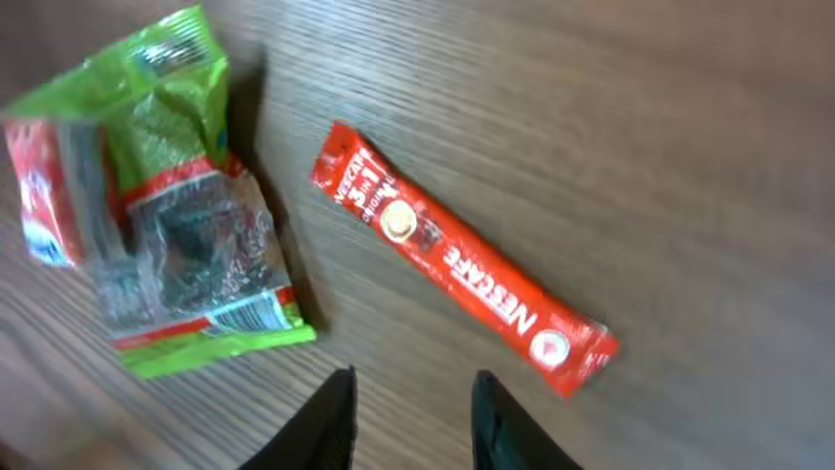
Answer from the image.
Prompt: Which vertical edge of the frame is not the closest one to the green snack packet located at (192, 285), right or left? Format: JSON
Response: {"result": "right"}

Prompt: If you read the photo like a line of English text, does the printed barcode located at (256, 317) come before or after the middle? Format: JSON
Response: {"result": "before"}

